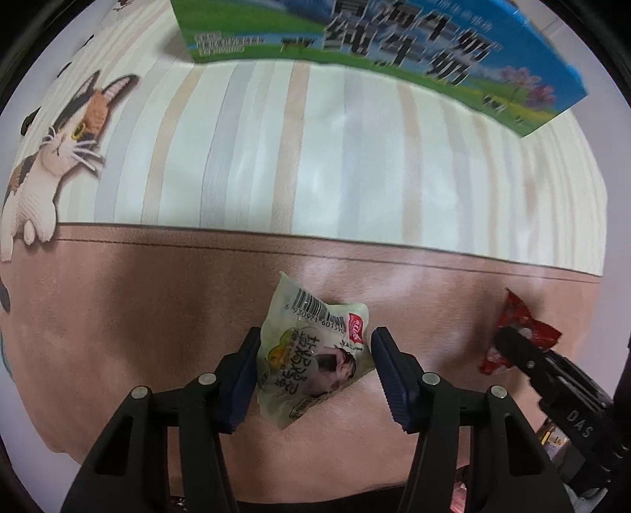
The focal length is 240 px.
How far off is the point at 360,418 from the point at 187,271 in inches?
6.44

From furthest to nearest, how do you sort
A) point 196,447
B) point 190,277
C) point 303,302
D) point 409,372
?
point 190,277 > point 303,302 > point 409,372 > point 196,447

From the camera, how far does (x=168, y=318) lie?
0.435ft

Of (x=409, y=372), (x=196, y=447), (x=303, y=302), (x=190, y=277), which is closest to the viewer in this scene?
(x=196, y=447)

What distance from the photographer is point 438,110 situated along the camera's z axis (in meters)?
0.173

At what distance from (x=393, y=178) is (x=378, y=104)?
0.239 feet

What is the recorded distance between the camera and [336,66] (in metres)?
0.161

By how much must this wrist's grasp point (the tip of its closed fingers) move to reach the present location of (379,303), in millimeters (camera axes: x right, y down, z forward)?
(41, -12, 25)

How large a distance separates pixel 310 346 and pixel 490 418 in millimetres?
78

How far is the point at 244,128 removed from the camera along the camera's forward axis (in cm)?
15.1

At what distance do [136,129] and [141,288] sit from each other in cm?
12.9

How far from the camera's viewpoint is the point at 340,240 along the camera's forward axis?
0.155m

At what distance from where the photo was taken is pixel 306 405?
105mm

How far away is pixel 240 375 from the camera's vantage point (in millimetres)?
82

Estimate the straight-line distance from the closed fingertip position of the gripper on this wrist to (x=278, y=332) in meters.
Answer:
0.032

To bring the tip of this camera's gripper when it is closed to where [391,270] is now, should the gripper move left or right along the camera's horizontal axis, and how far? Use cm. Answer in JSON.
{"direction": "right", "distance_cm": 5.1}

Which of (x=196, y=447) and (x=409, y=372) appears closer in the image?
(x=196, y=447)

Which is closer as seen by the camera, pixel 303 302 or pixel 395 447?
pixel 303 302

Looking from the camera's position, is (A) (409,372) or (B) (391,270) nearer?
(A) (409,372)

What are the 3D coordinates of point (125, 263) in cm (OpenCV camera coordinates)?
(-13.2, -0.3, 12.9)

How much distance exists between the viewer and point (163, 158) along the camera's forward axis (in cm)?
13.9

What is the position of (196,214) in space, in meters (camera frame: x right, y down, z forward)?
(-0.079, -0.036, 0.143)

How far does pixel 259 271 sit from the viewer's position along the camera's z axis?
0.469 feet

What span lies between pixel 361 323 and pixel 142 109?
0.765 feet

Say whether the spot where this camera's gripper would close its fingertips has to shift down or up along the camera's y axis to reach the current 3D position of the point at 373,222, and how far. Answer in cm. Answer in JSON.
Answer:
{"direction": "up", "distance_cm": 6.6}

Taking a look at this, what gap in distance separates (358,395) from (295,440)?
65 millimetres

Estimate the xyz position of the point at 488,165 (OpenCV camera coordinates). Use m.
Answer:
(0.169, -0.102, 0.179)
